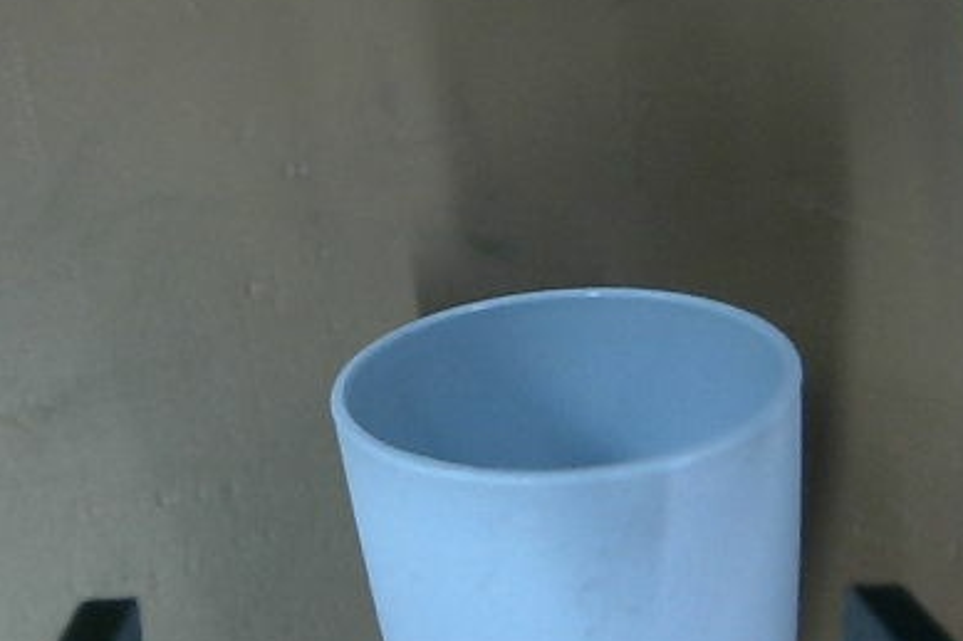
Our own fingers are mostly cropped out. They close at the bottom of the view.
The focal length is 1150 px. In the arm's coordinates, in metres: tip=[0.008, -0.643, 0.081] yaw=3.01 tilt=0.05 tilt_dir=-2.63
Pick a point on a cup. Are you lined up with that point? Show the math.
Cup: at (580, 548)
Spot straight below the gripper: (475, 584)
Error right in the image ≈ 0.014 m
Error up in the image ≈ 0.007 m
Image right, in the arm's axes = (cos(yaw), sin(yaw)) = (cos(3.01), sin(3.01)) = (-0.991, 0.131)
Image up, in the arm's axes = (-sin(yaw), cos(yaw)) = (-0.131, -0.991)
Move = error right × image right + error up × image up = 0.014 × (-0.991, 0.131) + 0.007 × (-0.131, -0.991) = (-0.015, -0.005) m
Target = tip + move = (0.008, -0.643) + (-0.015, -0.005) = (-0.007, -0.648) m
Length of the move = √((-0.015)² + (-0.005)²) = 0.016 m
Lined up (within 0.02 m)? 0.016 < 0.02, so yes
